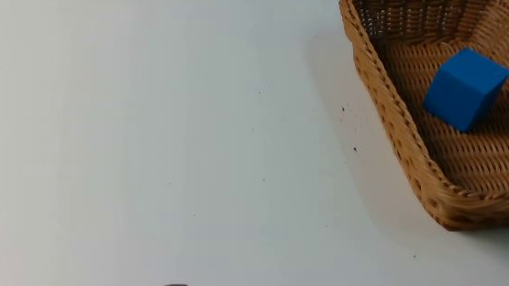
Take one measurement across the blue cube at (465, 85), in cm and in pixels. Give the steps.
Actual span ≈ 6.7 cm
Opposite edges: (446, 121), (482, 56)
Span in the image = √((482 - 446)² + (121 - 56)²) = 74 px
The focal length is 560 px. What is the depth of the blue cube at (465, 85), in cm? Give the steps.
Depth = focal length · actual span / span in the image = 560 · 6.7 / 74 = 50.7 cm
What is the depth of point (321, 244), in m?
0.464
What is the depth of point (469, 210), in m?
0.424
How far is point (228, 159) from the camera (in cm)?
52.0
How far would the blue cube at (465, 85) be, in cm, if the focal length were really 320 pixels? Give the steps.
Depth = focal length · actual span / span in the image = 320 · 6.7 / 74 = 29.0 cm
